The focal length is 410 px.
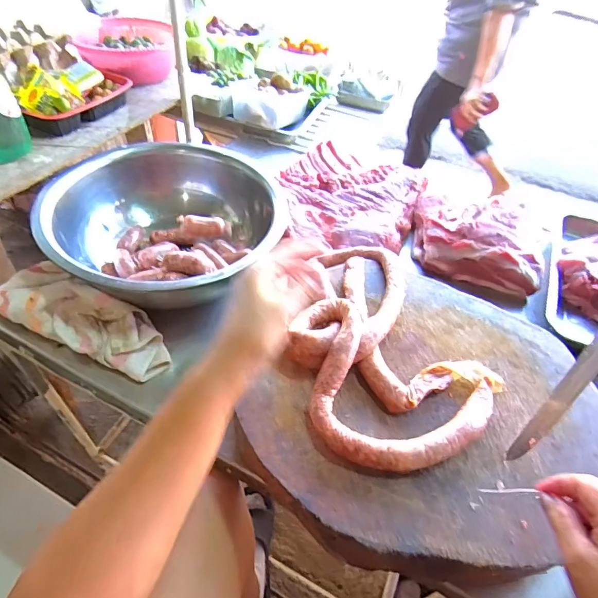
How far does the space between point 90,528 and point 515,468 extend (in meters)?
0.411

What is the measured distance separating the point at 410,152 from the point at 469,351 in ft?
5.426

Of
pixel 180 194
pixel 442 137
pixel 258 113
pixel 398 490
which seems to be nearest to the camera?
pixel 398 490

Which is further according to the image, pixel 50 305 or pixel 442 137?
pixel 442 137

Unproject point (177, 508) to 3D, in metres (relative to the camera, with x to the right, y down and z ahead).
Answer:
(-0.093, 0.160, 0.314)

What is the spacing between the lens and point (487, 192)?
2.371 metres

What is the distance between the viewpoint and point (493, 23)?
140.9 cm

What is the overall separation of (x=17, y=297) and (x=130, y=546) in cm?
46.5

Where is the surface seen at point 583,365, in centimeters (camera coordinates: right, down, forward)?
(26.6, 6.2, 38.5)

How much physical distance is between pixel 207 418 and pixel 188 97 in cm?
77.1

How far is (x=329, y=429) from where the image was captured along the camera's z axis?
428 millimetres

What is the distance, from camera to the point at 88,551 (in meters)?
0.275

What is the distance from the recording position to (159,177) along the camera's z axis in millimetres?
719

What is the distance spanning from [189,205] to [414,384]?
508 mm

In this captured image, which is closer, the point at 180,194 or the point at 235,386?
the point at 235,386

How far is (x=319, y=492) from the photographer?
1.346ft

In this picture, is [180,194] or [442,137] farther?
[442,137]

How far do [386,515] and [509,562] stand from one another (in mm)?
117

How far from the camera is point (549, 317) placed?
68.9 cm

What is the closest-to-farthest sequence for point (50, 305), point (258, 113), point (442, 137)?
point (50, 305) < point (258, 113) < point (442, 137)

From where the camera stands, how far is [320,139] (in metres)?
1.088

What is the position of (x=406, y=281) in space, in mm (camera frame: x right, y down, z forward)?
(160, -26, 613)

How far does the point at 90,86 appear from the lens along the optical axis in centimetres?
75.4
